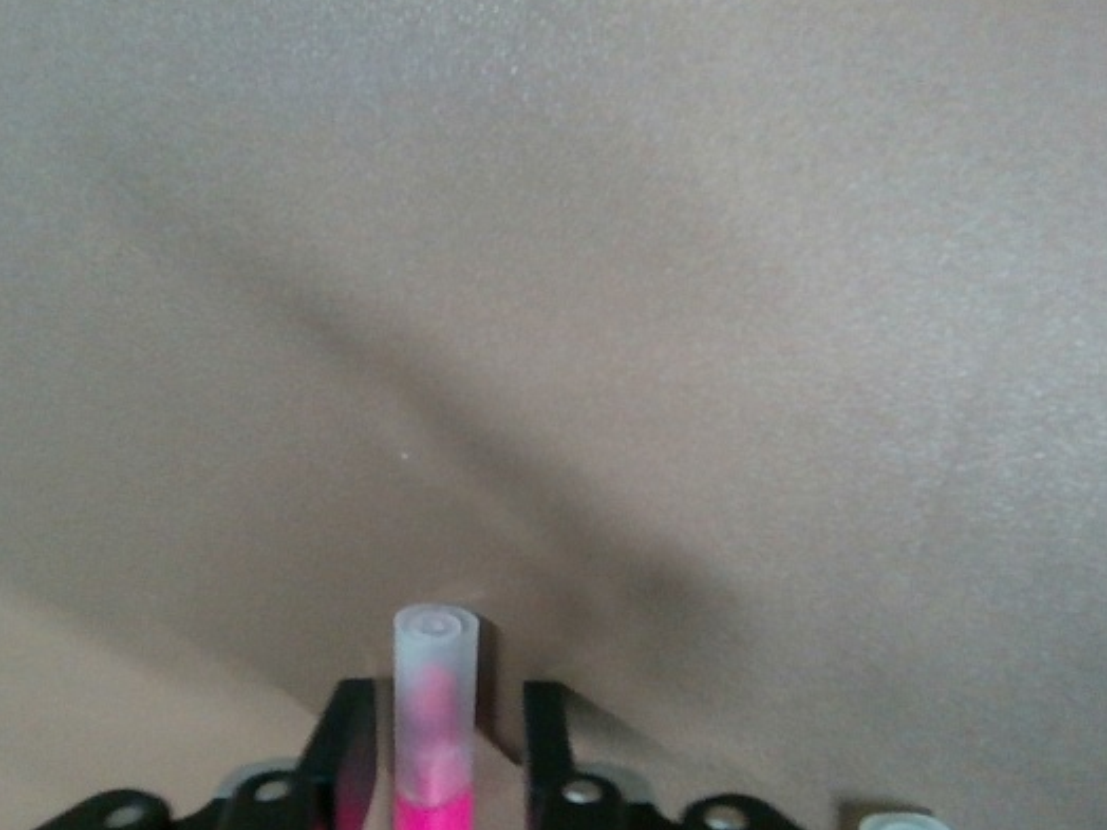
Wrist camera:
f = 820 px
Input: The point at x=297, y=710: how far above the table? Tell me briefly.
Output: Its height is 0 millimetres.
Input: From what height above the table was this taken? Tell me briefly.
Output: The camera is at 134 millimetres.
